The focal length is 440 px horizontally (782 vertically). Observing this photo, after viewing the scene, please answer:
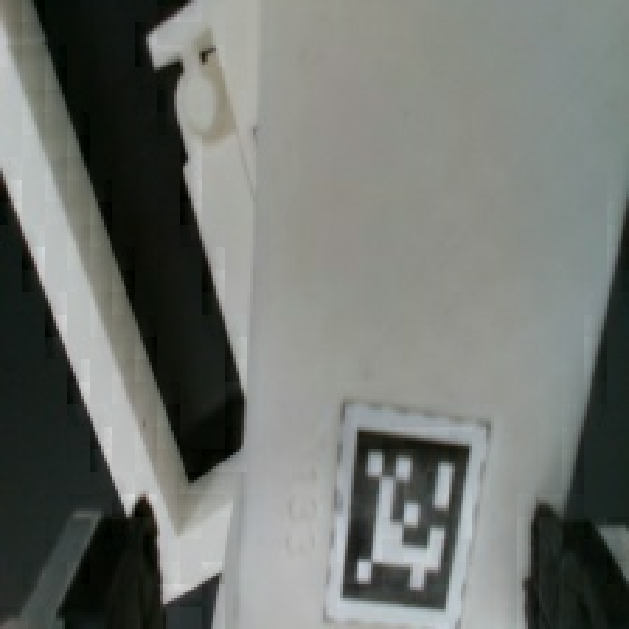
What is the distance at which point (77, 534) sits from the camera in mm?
74

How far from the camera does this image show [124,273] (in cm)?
23.6

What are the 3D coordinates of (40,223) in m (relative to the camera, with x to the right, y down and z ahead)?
(-0.131, -0.023, 0.210)

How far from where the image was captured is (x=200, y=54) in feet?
0.340

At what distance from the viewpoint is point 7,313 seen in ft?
0.766

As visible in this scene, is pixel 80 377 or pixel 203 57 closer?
pixel 203 57

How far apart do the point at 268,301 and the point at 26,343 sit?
21.3 cm

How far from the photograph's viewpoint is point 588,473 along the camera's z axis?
0.273 meters

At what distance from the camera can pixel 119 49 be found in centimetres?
20.8

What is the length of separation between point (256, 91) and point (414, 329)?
0.048m

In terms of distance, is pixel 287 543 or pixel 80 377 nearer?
pixel 287 543

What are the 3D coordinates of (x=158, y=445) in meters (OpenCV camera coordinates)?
(-0.088, 0.042, 0.244)

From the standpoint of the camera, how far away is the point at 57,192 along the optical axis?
0.684 ft

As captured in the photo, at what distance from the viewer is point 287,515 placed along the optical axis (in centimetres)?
9.0

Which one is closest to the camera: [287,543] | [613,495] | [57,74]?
[287,543]

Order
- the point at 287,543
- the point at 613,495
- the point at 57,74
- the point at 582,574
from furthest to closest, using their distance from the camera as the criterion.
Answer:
the point at 613,495, the point at 57,74, the point at 287,543, the point at 582,574

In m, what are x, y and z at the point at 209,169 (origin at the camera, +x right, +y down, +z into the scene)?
(-0.027, -0.019, 0.108)

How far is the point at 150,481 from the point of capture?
0.240 m

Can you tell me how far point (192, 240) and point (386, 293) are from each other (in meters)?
0.168

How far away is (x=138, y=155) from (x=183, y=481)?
10.7 cm

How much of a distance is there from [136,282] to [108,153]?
39 mm

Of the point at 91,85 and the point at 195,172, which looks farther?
the point at 91,85

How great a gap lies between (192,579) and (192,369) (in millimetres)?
69
